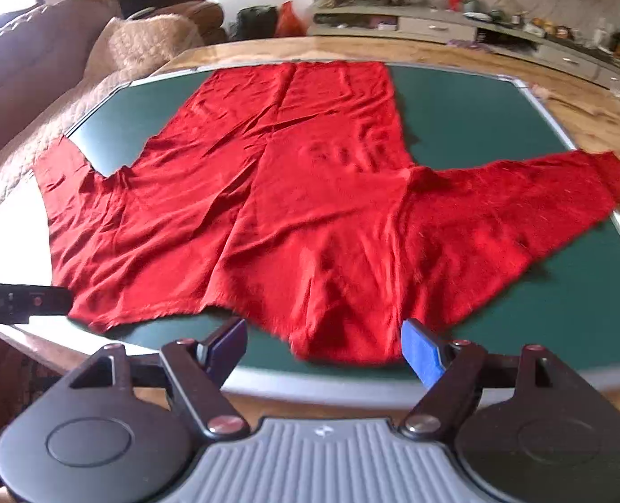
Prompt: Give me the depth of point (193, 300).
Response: About 9.7 inches

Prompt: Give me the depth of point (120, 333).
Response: About 9.1 inches

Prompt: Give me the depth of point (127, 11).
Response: About 75.1 inches

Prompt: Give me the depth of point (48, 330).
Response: About 9.2 inches

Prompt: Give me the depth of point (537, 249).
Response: About 9.8 inches

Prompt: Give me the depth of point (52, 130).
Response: About 31.7 inches

